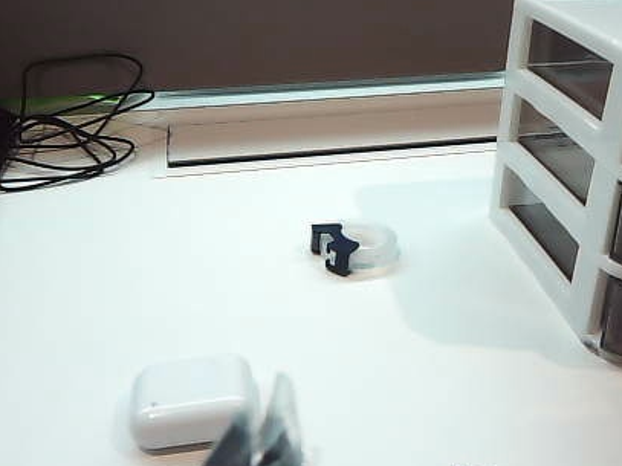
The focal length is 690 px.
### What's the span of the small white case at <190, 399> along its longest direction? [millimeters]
Looks like 55 millimeters.

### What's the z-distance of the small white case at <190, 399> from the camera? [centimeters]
I'd estimate 30.1 centimeters.

